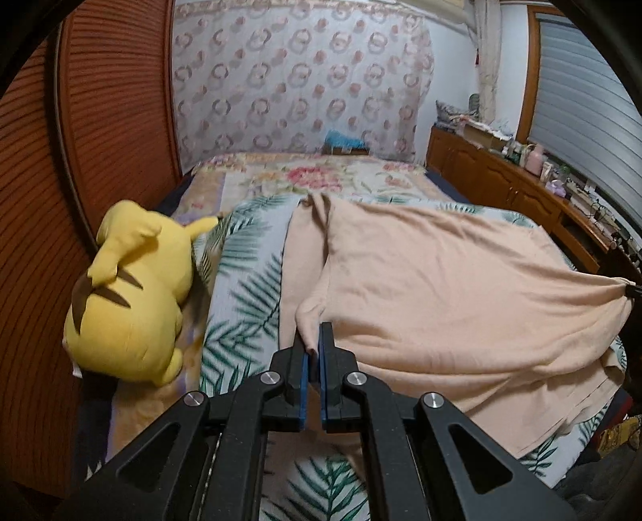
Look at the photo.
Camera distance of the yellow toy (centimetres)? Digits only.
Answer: 32.6
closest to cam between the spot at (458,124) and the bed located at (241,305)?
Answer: bed located at (241,305)
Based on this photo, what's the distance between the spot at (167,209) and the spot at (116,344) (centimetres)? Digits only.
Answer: 60.6
